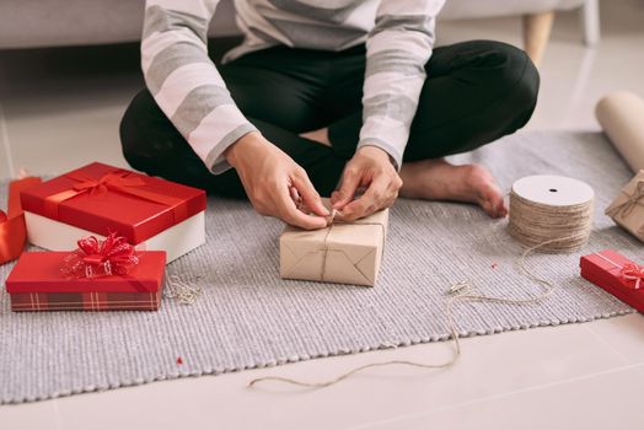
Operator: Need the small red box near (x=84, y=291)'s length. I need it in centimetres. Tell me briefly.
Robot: About 21 centimeters, I think.
